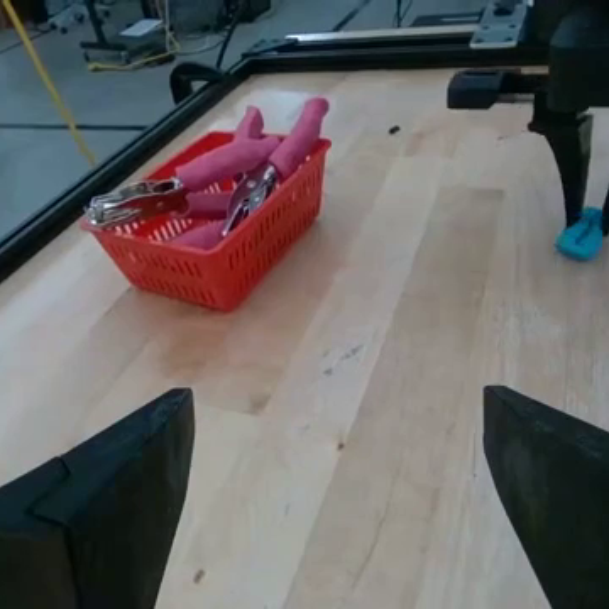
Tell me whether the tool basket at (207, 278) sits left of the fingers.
Yes

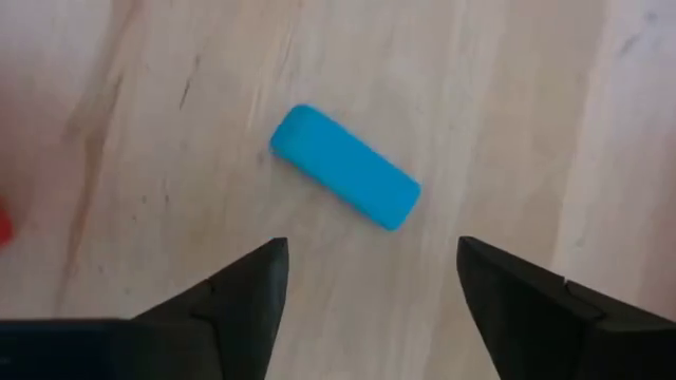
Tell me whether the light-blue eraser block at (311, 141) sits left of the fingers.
Yes

